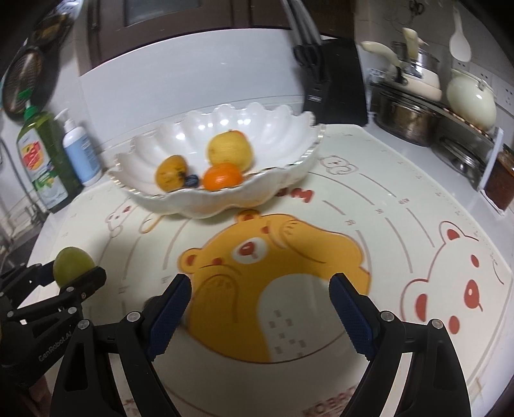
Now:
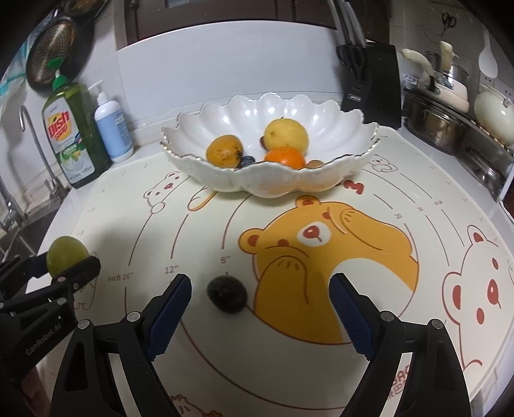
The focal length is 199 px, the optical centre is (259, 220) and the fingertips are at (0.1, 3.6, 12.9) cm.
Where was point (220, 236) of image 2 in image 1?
[163, 257]
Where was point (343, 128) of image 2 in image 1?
[294, 133]
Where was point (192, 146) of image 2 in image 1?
[145, 168]
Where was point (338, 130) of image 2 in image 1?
[289, 135]
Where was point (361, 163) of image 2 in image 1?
[294, 173]
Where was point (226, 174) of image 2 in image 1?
[154, 201]
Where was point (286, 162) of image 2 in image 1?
[219, 180]
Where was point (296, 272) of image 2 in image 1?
[227, 291]
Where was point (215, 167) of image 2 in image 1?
[146, 196]
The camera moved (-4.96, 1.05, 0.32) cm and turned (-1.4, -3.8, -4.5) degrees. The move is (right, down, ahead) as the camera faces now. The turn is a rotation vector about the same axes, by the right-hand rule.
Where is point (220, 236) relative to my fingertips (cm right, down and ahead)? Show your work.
Match in image 1: (163, 257)
Lens distortion: too large to triangulate
Estimated depth ≈ 18.3 cm
Right of the camera = (x - centre x) × depth / focal length = (220 - 259) × 18.3 / 199 = -3.6 cm
Down from the camera = (y - centre y) × depth / focal length = (236 - 220) × 18.3 / 199 = 1.5 cm
Offset = (right, down, depth) - fingertips = (-3.6, 1.5, 18.3) - (0.1, 3.6, 12.9) = (-3.7, -2.1, 5.4) cm
Between the fingers? no
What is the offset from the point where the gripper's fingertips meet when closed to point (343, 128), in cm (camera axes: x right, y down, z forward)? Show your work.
Match in image 1: (294, 133)
Lens distortion: too large to triangulate
Estimated depth ≈ 26.6 cm
Right of the camera ≈ 13.1 cm
Down from the camera ≈ -14.5 cm
Offset = (right, down, depth) - fingertips = (13.1, -14.5, 26.6) - (0.1, 3.6, 12.9) = (13.0, -18.1, 13.7) cm
Between the fingers? no
